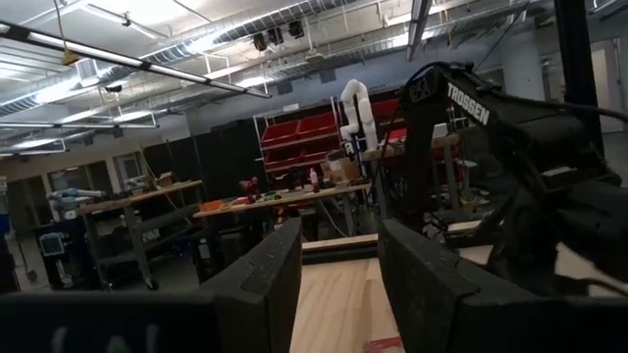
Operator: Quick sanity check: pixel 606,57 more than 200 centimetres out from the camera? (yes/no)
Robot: yes
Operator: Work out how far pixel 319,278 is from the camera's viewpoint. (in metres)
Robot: Around 0.726 metres.
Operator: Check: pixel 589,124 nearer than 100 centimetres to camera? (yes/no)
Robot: yes
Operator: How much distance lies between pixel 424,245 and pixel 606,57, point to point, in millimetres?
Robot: That's roughly 6156 millimetres.
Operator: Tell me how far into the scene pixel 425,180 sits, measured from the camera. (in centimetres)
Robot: Somewhere near 66.9 centimetres.
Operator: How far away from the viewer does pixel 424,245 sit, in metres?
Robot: Roughly 0.082 metres from the viewpoint.
